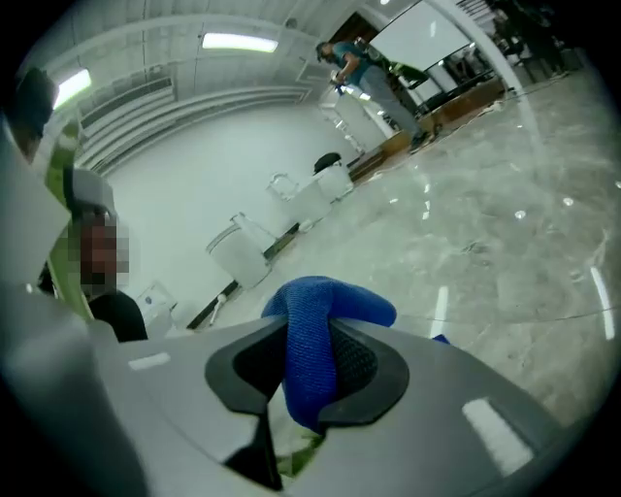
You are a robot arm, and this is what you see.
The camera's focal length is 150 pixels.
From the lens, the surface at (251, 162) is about 6.9 feet away.
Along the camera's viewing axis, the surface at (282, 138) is 8.4 feet out.
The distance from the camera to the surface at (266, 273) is 3.8 feet.
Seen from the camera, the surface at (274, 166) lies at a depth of 7.6 feet.
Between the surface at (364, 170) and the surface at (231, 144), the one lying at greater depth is the surface at (364, 170).
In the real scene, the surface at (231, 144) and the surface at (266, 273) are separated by 7.2 feet, point to point.
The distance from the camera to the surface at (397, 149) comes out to 7.0 feet.
